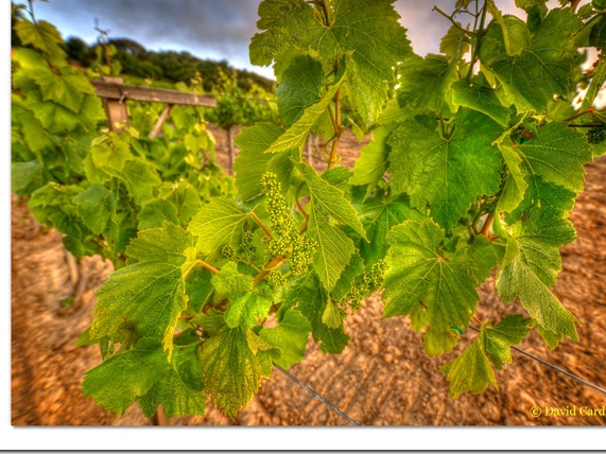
Q: Camera-to-green grape leaf at (336,38) range? (Unit: m) Round it. Leave out the unit.
A: 0.37
Q: Estimate how far from the lens the grape vine at (340,221) is. (Unit: m) Round it. Leave out the unit.
A: 0.39
